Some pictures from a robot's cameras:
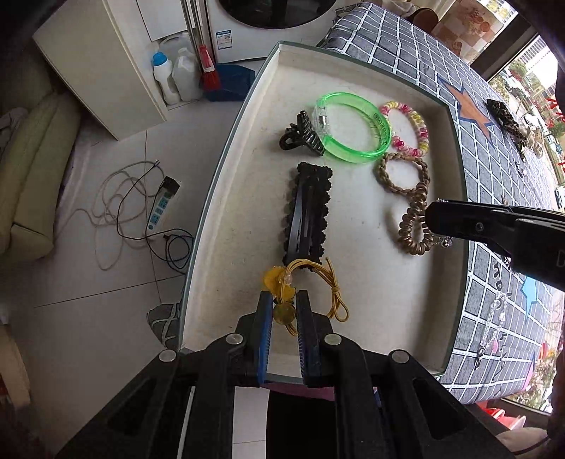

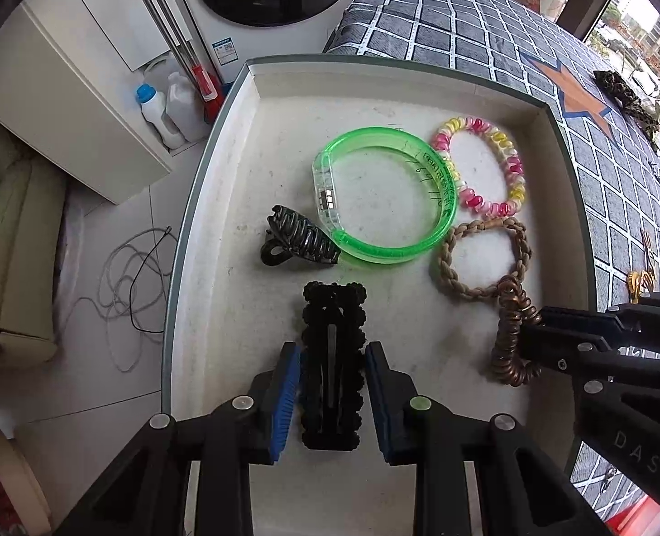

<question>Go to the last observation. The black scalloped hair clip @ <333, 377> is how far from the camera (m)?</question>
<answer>Its depth is about 0.120 m.</answer>
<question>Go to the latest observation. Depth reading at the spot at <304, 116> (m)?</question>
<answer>Around 0.165 m.</answer>
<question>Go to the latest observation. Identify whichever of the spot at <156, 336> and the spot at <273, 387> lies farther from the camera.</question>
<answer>The spot at <156, 336>, by depth.</answer>
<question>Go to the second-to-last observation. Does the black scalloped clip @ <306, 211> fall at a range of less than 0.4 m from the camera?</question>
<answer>yes</answer>
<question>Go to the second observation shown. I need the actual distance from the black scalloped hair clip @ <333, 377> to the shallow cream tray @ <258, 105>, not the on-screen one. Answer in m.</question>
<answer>That's roughly 0.180 m.</answer>
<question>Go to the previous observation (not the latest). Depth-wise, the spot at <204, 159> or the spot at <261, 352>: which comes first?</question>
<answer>the spot at <261, 352></answer>
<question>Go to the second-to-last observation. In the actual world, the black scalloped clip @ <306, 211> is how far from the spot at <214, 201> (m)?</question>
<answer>Roughly 0.067 m in a straight line.</answer>
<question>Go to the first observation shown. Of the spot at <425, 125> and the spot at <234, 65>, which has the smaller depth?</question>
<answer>I'd say the spot at <425, 125>.</answer>
